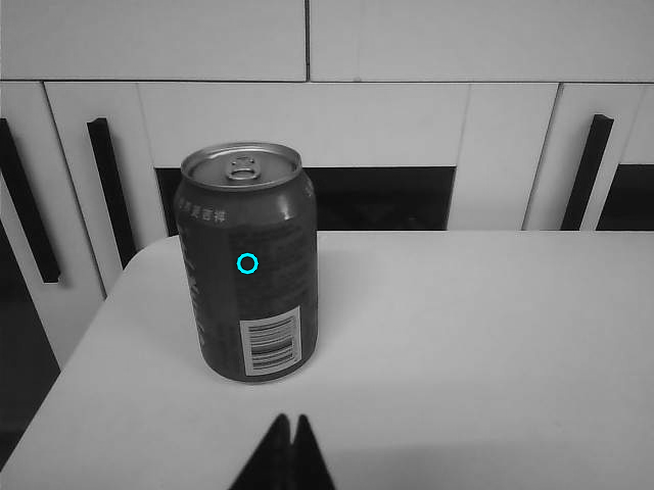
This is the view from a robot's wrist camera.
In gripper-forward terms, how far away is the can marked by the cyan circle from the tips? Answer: 4.2 inches
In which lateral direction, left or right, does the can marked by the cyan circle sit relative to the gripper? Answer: left
